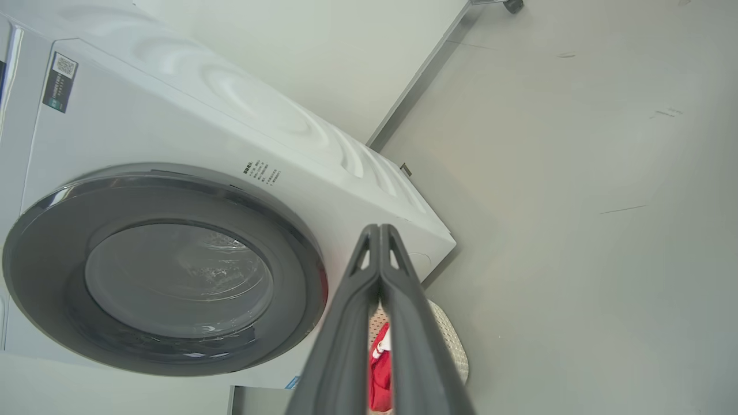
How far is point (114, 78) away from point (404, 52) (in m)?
0.854

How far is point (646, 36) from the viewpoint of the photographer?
19.75 inches

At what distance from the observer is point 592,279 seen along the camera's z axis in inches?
16.77

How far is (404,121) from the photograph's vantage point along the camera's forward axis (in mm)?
1188

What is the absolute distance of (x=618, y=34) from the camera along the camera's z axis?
0.552 metres

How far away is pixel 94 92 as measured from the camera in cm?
33.1

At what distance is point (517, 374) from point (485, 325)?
100 mm

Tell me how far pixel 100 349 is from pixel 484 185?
0.872m

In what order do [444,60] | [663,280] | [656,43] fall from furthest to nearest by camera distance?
[444,60]
[656,43]
[663,280]

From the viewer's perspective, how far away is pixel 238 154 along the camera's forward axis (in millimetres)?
415

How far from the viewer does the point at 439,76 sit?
110.1 cm

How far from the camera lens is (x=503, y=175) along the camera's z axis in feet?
2.146

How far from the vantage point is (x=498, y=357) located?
1.617 ft

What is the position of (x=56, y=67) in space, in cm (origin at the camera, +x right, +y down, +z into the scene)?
(-36.4, -19.2, 30.8)

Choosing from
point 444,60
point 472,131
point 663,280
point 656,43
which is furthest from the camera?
point 444,60

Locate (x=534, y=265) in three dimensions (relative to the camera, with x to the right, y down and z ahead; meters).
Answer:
(0.302, 0.063, 0.509)

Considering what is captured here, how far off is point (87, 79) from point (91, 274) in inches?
11.80

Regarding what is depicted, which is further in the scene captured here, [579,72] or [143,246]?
[579,72]

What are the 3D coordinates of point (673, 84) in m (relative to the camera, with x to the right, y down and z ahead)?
(0.504, -0.242, 0.435)

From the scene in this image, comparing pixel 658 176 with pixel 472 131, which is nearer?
pixel 658 176

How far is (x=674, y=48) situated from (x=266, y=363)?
102.4 centimetres

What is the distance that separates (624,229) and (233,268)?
2.128 feet

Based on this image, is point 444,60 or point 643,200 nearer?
point 643,200
